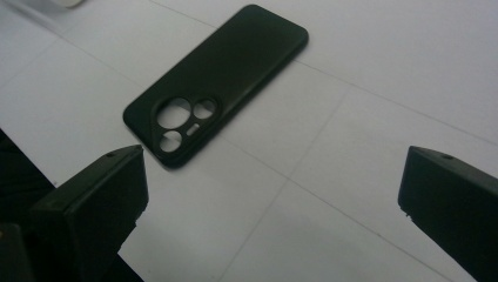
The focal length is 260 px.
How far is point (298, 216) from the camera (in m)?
0.166
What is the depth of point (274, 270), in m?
0.155
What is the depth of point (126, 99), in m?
0.234
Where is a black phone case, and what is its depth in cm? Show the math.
Position in the image: (226, 71)
Edges: (146, 144), (281, 17)
Apparent size = sqrt((281 - 146)^2 + (144 - 17)^2) = 185 px
Real size ≈ 16.2 cm
Depth = focal length * real size / apparent size = 260 * 16.2 / 185 = 22.8 cm
